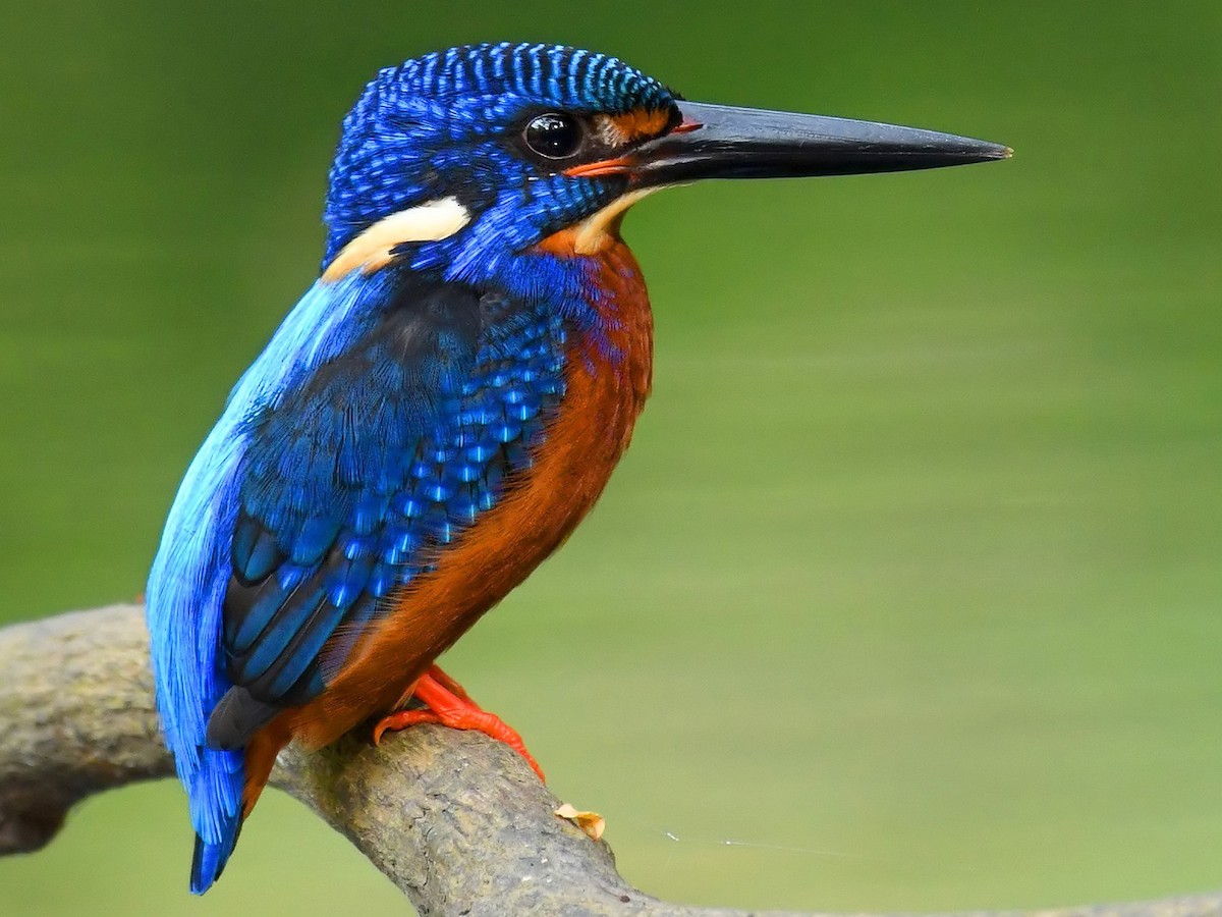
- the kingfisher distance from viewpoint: 28cm
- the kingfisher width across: 4cm
